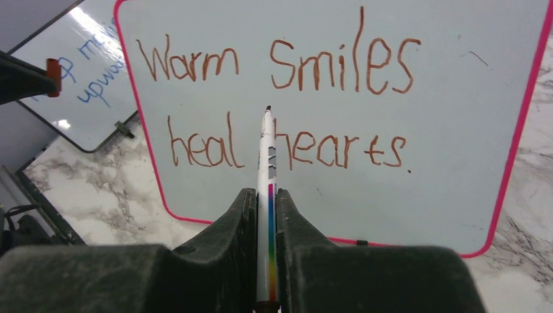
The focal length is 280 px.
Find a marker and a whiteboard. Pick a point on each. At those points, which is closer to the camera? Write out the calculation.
Marker: at (265, 295), depth ≈ 10.0 cm
Whiteboard: at (400, 123), depth ≈ 27.7 cm
Depths: 10.0 < 27.7
Closer to the camera: marker
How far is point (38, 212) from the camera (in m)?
0.537
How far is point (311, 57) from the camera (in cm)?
27.7
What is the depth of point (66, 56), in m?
0.520
